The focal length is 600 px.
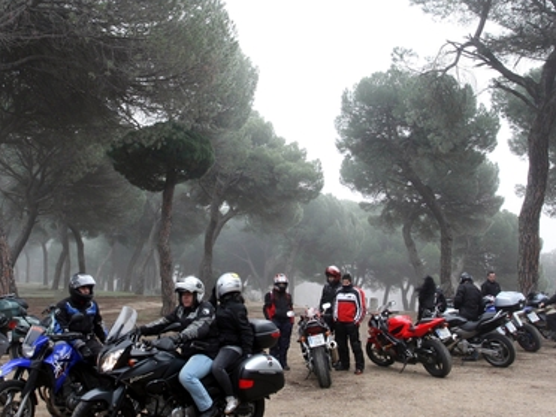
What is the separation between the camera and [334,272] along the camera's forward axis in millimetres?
8484

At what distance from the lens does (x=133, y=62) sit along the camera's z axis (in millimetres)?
12248

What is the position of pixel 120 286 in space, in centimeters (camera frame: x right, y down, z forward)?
(-1375, 673, 5198)

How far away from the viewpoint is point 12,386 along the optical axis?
181 inches

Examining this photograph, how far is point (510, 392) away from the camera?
23.9ft

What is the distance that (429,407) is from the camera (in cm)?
636

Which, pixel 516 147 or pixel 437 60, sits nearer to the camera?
pixel 437 60

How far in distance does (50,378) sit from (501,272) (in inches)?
1382

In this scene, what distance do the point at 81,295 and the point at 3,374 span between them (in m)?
1.12

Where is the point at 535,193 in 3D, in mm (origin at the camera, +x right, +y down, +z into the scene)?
(6372, -397, 15447)

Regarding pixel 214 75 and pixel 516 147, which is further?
pixel 516 147

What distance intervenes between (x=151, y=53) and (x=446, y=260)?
14697 millimetres

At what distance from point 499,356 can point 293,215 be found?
69.0 feet

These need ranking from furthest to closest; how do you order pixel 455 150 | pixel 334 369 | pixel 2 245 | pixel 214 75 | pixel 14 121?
1. pixel 455 150
2. pixel 14 121
3. pixel 214 75
4. pixel 2 245
5. pixel 334 369

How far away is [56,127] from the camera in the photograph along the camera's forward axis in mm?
15412

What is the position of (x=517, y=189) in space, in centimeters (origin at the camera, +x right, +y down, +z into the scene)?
(1129, -97, 2935)

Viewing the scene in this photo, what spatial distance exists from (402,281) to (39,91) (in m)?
36.5

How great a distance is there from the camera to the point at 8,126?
16.5 meters

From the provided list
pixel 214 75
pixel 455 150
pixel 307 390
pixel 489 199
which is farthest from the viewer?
pixel 489 199

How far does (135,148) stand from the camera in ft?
49.0

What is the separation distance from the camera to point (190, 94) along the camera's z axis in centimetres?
1330

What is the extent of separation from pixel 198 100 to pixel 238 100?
619 centimetres

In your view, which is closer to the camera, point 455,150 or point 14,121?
point 14,121
